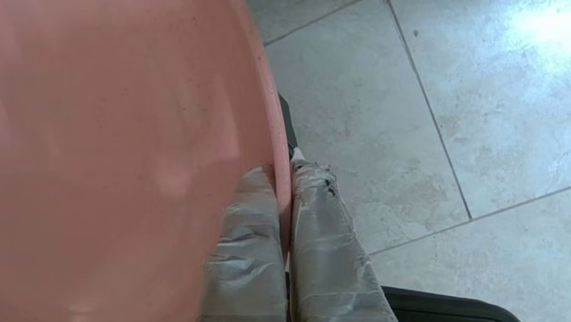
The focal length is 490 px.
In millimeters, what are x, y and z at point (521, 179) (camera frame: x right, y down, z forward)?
(307, 26, 655)

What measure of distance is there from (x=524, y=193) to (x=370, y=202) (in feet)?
0.65

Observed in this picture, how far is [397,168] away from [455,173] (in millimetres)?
76

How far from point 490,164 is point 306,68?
0.895 ft

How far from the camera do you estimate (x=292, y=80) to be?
0.66 m

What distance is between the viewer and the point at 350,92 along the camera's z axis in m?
0.66

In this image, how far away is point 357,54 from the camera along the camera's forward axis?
0.65 metres

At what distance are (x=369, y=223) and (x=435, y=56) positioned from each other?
237mm

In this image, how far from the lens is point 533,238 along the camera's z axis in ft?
2.20

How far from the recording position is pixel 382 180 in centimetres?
67.7

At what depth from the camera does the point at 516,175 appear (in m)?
0.66

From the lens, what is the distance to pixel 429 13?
626 millimetres

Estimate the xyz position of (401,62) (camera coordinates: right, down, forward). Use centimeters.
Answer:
(14.7, -12.4, 64.3)

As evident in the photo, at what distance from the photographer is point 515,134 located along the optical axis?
2.112 feet
